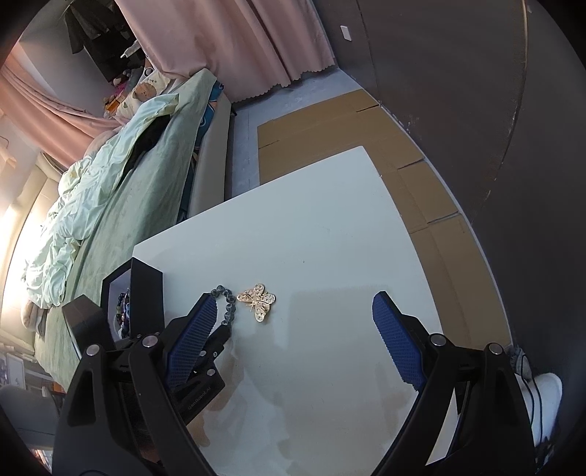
i need the depth for point (317, 122)
Measure in centimetres. Round it. Number only.
105
Compute the depth of point (238, 159) in camera coordinates. Measure in centimetres. Round it. Number only.
114
Camera-to-point (235, 245) range? Measure in centimetres. Round it. Number only.
27
Point (306, 401) and point (231, 61): distance? Measure in centimetres. Round it. Number only.
163
